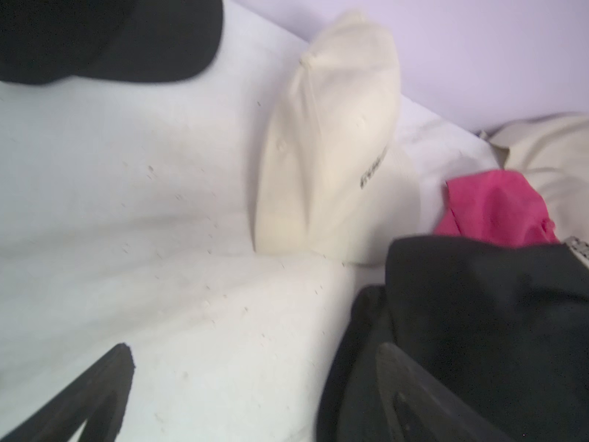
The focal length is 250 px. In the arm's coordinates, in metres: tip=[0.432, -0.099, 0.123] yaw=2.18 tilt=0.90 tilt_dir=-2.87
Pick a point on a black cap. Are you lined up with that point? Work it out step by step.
Black cap: at (38, 42)
Going straight down, the gripper lands at: (206, 338)
Error right in the picture ≈ -0.133 m
Error up in the picture ≈ 0.177 m
Picture right, in the arm's axes = (cos(yaw), sin(yaw)) = (cos(2.18), sin(2.18)) = (-0.572, 0.820)
Picture up, in the arm's axes = (-sin(yaw), cos(yaw)) = (-0.820, -0.572)
Move = error right * picture right + error up * picture up = -0.133 * (-0.572, 0.820) + 0.177 * (-0.820, -0.572) = (-0.069, -0.210) m
New position = tip + move = (0.432, -0.099) + (-0.069, -0.210) = (0.363, -0.309) m
Distance to move = sqrt((-0.069)^2 + (-0.210)^2) = 0.221 m
Lined up (within 0.02 m)? 0.221 >= 0.02, so no
